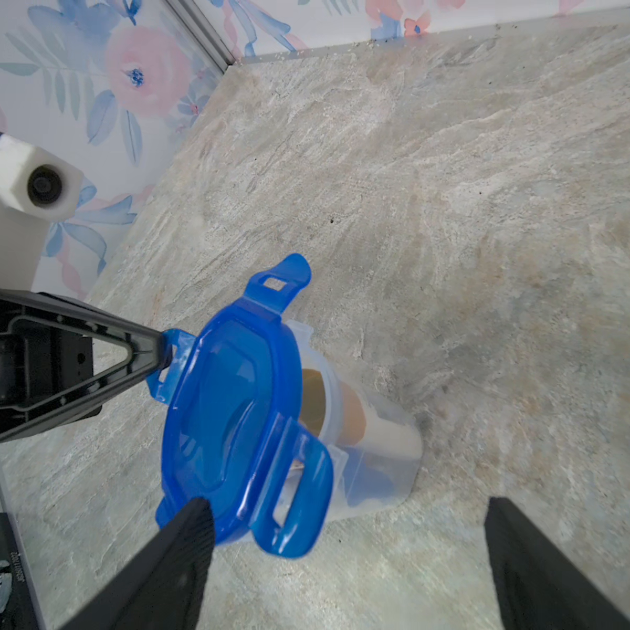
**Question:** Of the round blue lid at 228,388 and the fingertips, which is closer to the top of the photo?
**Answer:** the round blue lid at 228,388

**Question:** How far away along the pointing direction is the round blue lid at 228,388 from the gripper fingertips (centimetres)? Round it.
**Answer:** 6 cm

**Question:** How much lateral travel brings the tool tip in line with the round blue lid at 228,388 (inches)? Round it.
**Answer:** 2 in to the left

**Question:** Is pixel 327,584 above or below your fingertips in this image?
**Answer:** below

